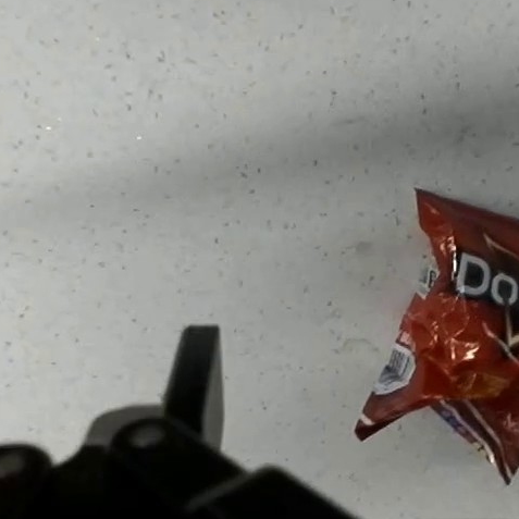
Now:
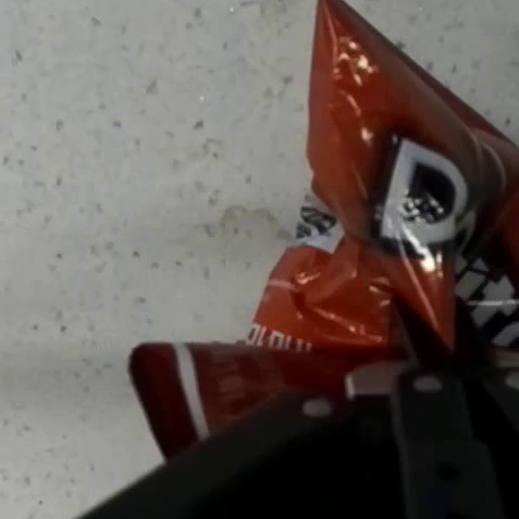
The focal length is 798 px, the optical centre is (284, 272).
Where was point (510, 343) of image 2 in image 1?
moved
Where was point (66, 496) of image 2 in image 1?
hidden
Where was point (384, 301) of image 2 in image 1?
moved
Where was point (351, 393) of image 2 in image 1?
on the gripper
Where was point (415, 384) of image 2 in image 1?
on the gripper
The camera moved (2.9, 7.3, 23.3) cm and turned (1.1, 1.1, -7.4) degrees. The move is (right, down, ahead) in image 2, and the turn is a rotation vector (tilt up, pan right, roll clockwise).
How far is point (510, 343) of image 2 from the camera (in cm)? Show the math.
In image 1: it moved, so can't triangulate
Depth ≈ 15.8 cm
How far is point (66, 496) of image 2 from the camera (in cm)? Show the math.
In image 1: hidden, so can't triangulate
Depth ≈ 27.2 cm
